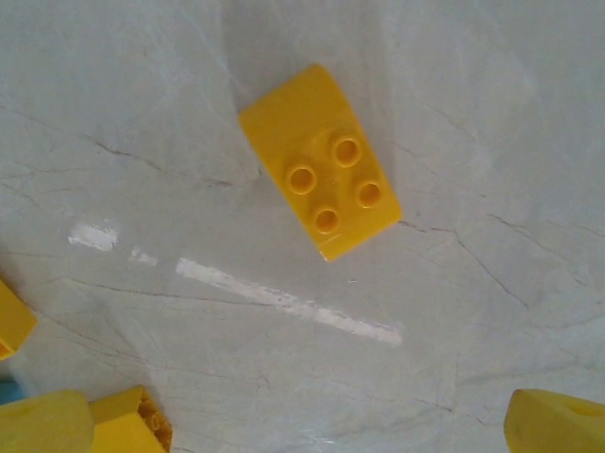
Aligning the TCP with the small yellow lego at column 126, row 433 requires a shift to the left.
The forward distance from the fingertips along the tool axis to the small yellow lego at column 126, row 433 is 5.4 cm.
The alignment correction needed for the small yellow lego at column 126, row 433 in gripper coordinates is 7.1 cm to the left and 7.0 cm down.
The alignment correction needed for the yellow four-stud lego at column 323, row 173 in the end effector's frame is 0.8 cm to the right and 3.8 cm up.
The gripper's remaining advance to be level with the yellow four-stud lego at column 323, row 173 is 6.1 cm.
